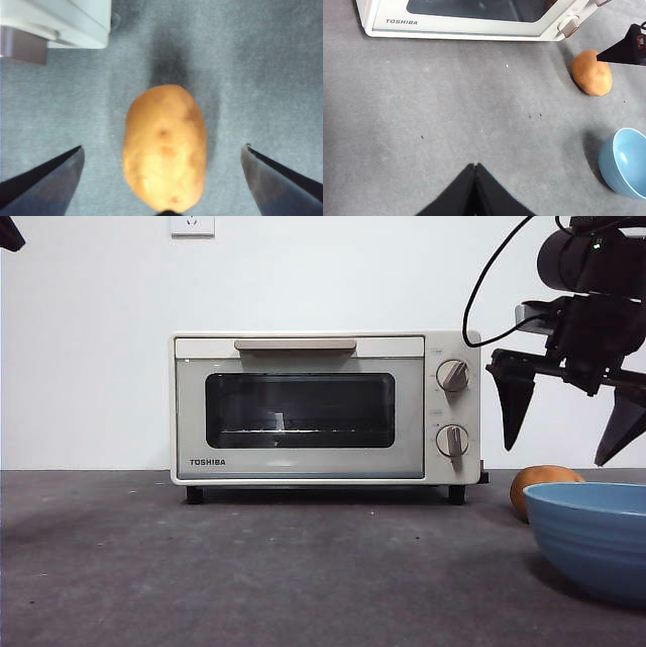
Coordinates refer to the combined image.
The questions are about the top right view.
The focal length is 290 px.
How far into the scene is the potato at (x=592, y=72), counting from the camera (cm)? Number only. 52.8
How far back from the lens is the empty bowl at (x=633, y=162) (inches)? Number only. 20.2
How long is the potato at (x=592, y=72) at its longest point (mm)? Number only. 93
